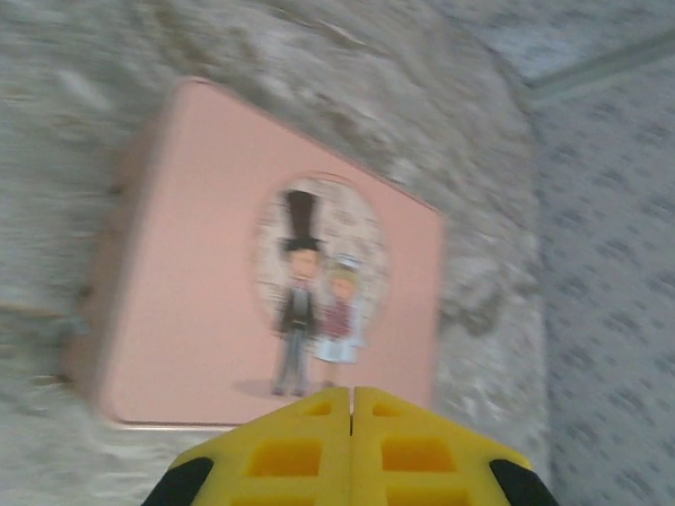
Which is farther from the spot the photo was taken from, the spot at (438, 136) or the spot at (515, 110)?
[A] the spot at (515, 110)
[B] the spot at (438, 136)
Answer: [A] the spot at (515, 110)
Which is farther from the spot the photo was taken from, the spot at (376, 89) or the spot at (187, 259)?
[A] the spot at (187, 259)
[B] the spot at (376, 89)
Answer: [B] the spot at (376, 89)
Which is farther from the spot the photo was taken from, the spot at (505, 295) or the spot at (20, 49)?
[A] the spot at (505, 295)
[B] the spot at (20, 49)
Answer: [A] the spot at (505, 295)
